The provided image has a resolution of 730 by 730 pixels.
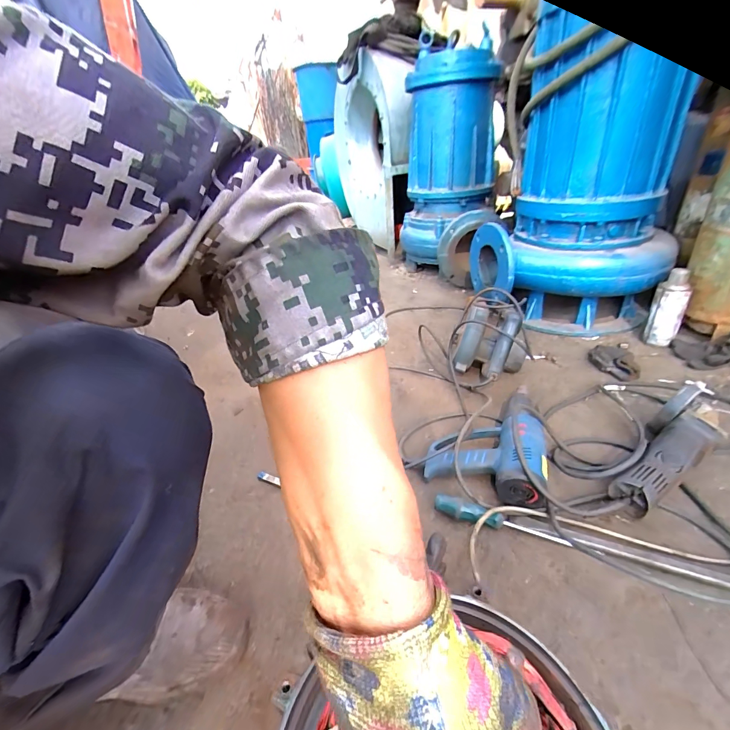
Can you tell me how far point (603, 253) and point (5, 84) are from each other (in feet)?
3.384

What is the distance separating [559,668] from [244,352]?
0.845 feet

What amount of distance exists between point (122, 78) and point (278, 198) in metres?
0.088

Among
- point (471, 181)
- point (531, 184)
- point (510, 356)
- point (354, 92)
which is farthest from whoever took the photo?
point (354, 92)

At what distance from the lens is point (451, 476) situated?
0.615m

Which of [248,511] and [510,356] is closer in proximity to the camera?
[248,511]

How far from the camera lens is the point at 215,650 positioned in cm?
41.0

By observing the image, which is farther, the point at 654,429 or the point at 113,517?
the point at 654,429

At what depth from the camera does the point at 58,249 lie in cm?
16.4

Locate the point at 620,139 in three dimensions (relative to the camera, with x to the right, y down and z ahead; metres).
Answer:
(0.559, -0.493, 0.790)

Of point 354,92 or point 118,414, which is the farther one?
point 354,92

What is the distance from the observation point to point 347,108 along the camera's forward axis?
1.755m

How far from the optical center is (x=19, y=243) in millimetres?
154

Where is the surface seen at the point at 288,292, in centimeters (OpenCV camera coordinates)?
(-3.8, -3.6, 18.1)

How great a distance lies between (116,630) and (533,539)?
0.491 meters

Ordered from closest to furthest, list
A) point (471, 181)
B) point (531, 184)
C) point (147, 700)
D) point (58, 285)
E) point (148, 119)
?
point (148, 119) → point (58, 285) → point (147, 700) → point (531, 184) → point (471, 181)

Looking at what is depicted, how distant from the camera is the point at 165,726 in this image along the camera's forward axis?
382 millimetres

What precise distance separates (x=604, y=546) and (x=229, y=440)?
68.0cm

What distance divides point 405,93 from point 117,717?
166.4 centimetres

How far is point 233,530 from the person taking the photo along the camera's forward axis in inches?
22.78

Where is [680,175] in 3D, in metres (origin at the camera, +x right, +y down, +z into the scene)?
(0.833, -0.501, 0.955)

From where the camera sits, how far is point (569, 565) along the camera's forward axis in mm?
476

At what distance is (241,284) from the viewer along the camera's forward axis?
188 mm
